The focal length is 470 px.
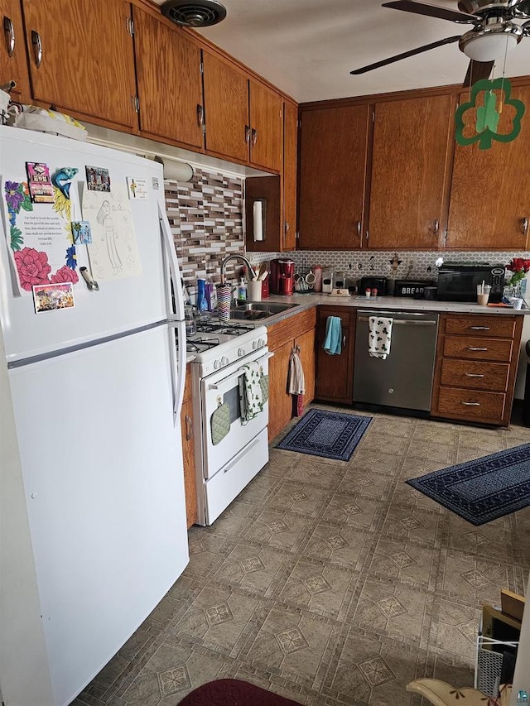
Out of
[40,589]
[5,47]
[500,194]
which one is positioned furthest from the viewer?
[500,194]

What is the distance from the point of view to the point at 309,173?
4.08 meters

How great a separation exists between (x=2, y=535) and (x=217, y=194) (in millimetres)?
2903

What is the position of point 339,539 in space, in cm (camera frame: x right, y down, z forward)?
(38, 94, 235)

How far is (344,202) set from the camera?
13.2 feet

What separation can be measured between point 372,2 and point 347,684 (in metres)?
2.79

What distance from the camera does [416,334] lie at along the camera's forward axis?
3631mm

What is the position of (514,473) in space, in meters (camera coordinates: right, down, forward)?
(1.60, 0.77, 2.98)

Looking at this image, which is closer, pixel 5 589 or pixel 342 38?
pixel 5 589

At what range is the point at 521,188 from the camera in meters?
3.52

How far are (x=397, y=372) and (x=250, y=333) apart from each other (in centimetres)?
164

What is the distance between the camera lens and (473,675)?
1613 mm

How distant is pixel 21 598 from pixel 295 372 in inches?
102

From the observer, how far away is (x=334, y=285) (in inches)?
169

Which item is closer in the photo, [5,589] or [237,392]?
[5,589]

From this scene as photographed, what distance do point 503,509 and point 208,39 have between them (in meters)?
3.08

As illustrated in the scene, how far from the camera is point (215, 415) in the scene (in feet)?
7.59

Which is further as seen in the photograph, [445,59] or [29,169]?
[445,59]

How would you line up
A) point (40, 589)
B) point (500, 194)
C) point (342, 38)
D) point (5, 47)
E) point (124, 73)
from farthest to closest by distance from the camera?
1. point (500, 194)
2. point (342, 38)
3. point (124, 73)
4. point (5, 47)
5. point (40, 589)

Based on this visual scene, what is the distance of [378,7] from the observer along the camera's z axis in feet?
7.16

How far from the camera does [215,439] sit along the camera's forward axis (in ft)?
7.64

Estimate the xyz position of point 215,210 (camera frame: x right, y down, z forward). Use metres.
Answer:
(-0.36, -1.05, 3.43)

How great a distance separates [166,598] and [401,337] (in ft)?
8.39
